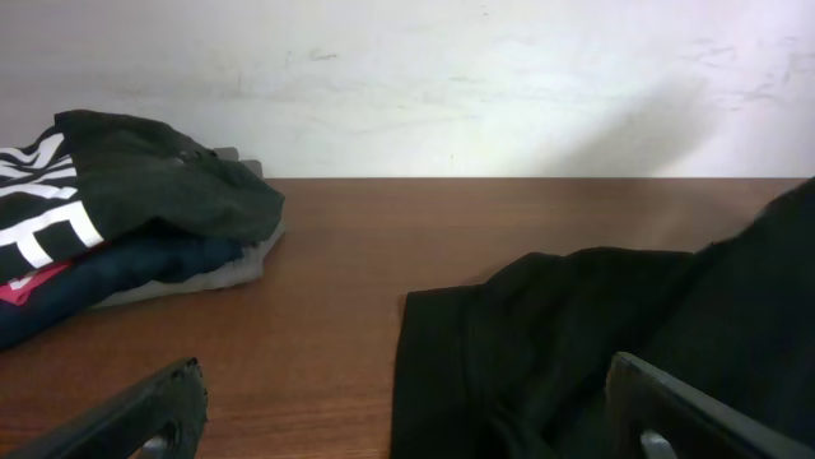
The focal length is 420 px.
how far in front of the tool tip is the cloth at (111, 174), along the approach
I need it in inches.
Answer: ~9.6 in
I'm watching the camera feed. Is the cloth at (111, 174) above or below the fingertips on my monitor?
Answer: above
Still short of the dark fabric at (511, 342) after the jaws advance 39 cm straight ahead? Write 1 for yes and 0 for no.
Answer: 0
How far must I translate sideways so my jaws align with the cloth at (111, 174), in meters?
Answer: left: 0.240 m
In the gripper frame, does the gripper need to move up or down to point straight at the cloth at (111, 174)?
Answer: down
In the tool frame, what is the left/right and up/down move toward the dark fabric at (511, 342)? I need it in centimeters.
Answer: right: 8.5 cm, then down: 16.4 cm
